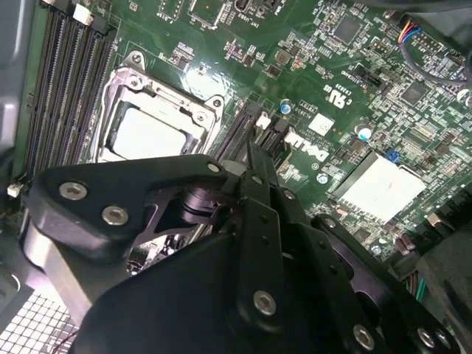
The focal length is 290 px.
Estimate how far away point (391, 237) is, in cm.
24.0
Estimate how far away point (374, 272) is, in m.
0.10
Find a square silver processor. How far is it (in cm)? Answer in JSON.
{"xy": [379, 188], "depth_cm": 20.5}
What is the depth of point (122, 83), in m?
0.18
